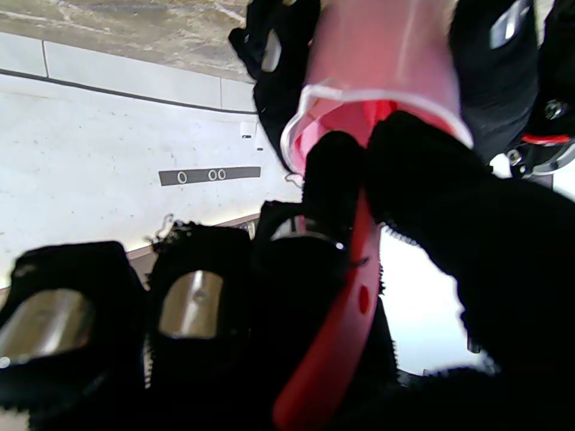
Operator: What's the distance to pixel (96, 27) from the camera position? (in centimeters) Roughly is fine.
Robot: 39 centimeters
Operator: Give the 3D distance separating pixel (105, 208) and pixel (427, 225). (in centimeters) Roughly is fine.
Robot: 67 centimeters
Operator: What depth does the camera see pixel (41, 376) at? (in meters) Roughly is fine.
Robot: 0.05 meters
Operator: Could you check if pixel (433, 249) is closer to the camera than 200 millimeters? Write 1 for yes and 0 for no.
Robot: 1
